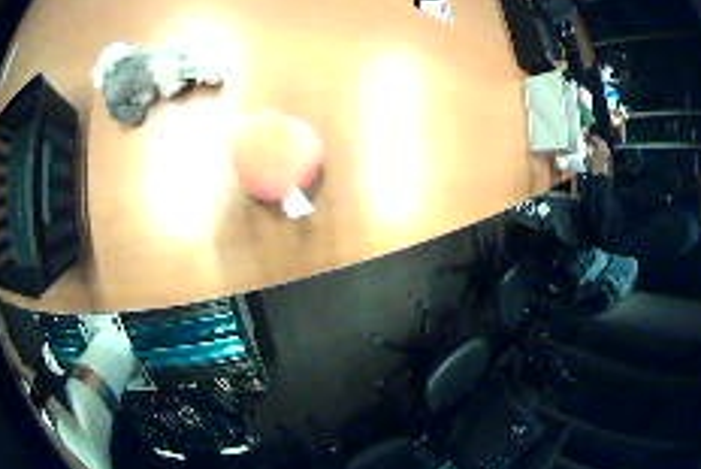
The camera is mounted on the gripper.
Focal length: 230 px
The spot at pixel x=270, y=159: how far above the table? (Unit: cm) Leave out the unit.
9.5

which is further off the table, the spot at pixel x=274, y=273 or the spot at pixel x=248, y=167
spot at pixel x=248, y=167

